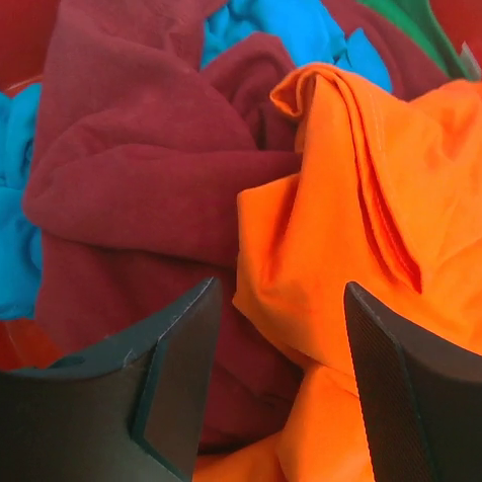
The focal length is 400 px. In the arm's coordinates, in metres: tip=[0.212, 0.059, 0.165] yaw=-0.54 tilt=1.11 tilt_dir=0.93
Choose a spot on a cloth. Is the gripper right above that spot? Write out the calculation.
Cloth: at (3, 243)
Going straight down, the gripper lands at: (274, 292)
Gap right in the picture ≈ -0.150 m
Gap up in the picture ≈ 0.037 m
Picture right, in the arm's axes = (cos(yaw), sin(yaw)) = (cos(-0.54), sin(-0.54)) = (0.858, -0.514)
Picture up, in the arm's axes = (-sin(yaw), cos(yaw)) = (0.514, 0.858)
Move = gap right × picture right + gap up × picture up = -0.150 × (0.858, -0.514) + 0.037 × (0.514, 0.858) = (-0.110, 0.109) m
Goal = tip + move = (0.212, 0.059) + (-0.110, 0.109) = (0.102, 0.168) m
Distance to move = √((-0.110)² + 0.109²) = 0.155 m
Lined up (within 0.02 m)? 0.155 ≥ 0.02, so no
